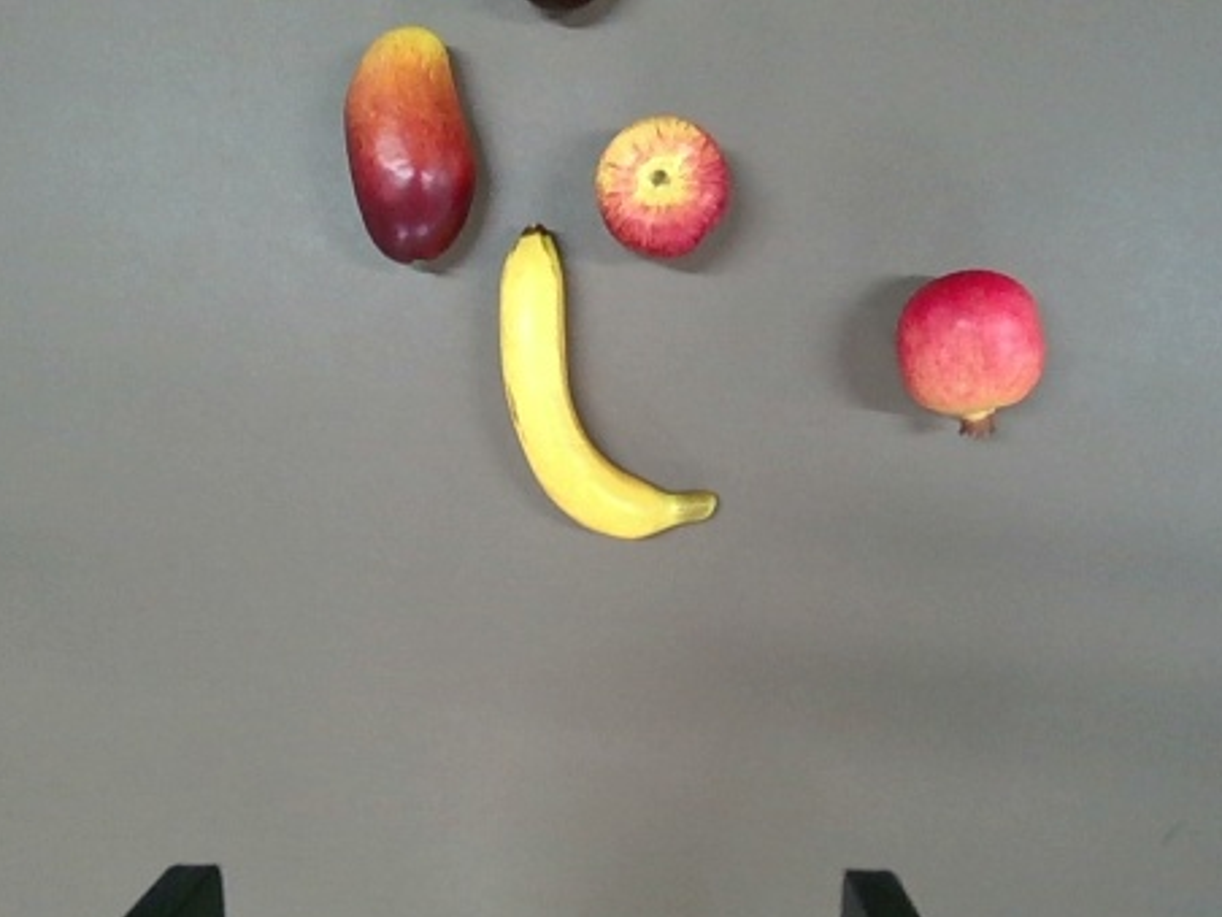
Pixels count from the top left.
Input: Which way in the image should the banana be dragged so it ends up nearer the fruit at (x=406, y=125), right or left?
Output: left
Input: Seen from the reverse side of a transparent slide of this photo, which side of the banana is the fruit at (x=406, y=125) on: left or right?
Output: right
